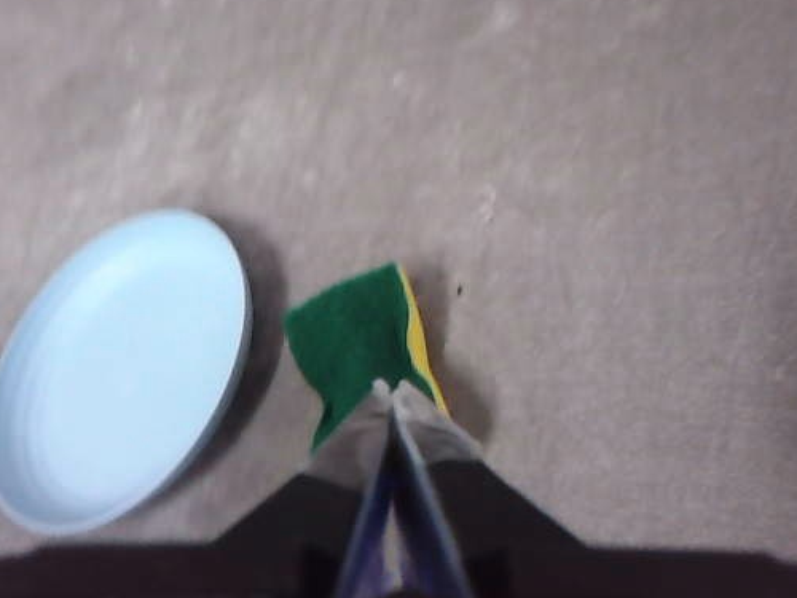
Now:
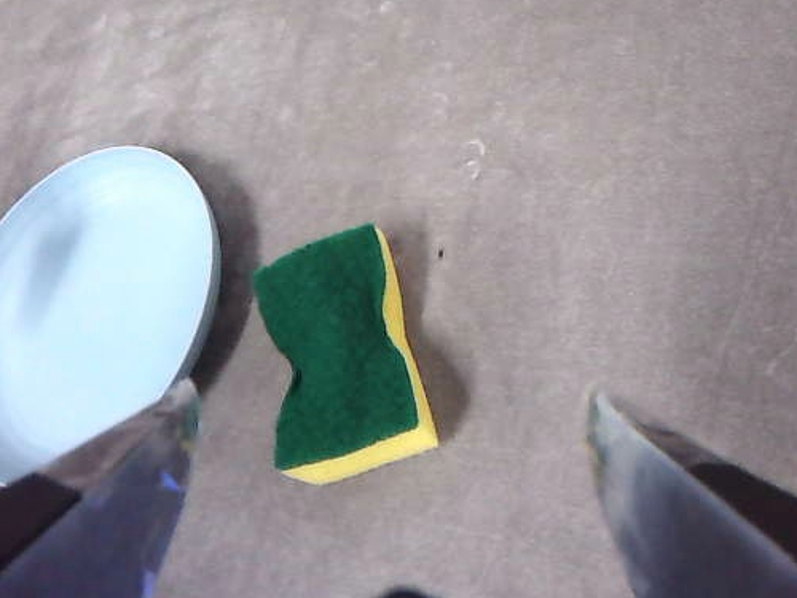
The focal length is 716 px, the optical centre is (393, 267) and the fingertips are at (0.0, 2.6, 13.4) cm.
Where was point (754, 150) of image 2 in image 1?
[745, 178]
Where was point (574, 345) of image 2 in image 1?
[591, 365]
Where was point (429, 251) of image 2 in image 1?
[448, 289]
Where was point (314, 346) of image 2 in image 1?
[342, 378]
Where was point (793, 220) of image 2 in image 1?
[786, 238]
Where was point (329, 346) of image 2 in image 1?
[356, 377]
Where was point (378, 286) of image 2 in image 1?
[402, 318]
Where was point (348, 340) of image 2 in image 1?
[374, 370]
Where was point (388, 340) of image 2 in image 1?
[413, 367]
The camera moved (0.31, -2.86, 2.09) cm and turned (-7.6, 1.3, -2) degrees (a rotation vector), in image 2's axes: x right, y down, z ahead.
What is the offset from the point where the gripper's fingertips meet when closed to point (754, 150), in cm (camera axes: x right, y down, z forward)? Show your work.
In image 1: (745, 178)
Lens distortion: small
Without the rotation = (745, 178) rotated by (7.6, -1.3, 2) degrees = (738, 93)
Shift in y = 93 − 150 = -57 px
Pixels from centre = 93 − 267 = -174 px
Depth = (focal length × move down − pixels from centre × move ahead) / shift = (716 × (-2.86) − (-174) × 2.09) / (-57) = (-2047.76 − (-363.66)) / (-57) = -1684.1 / (-57) = 29.5 cm
Right of the camera = (x − centre x) × depth / focal length = (754 − 393) × 29.5 / 716 = 14.9 cm
Down from the camera = (y − centre y) × depth / focal length = (150 − 267) × 29.5 / 716 = -4.8 cm
From the fingertips = (right, down, depth) − fingertips = (14.9, -4.8, 29.5) − (0.0, 2.6, 13.4) = (14.9, -7.4, 16.1) cm
Between the fingers? no
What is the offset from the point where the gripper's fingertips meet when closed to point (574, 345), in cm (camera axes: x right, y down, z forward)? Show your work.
In image 1: (591, 365)
Lens distortion: small
Without the rotation = (591, 365) rotated by (7.6, -1.3, 2) degrees = (570, 276)
Shift in y = 276 − 345 = -69 px
Pixels from centre = 276 − 267 = 9 px
Depth = (focal length × move down − pixels from centre × move ahead) / shift = (716 × (-2.86) − 9 × 2.09) / (-69) = (-2047.76 − 18.81) / (-69) = -2066.57 / (-69) = 30.0 cm
Right of the camera = (x − centre x) × depth / focal length = (574 − 393) × 30.0 / 716 = 7.6 cm
Down from the camera = (y − centre y) × depth / focal length = (345 − 267) × 30.0 / 716 = 3.3 cm
From the fingertips = (right, down, depth) − fingertips = (7.6, 3.3, 30.0) − (0.0, 2.6, 13.4) = (7.6, 0.7, 16.6) cm
Between the fingers? no
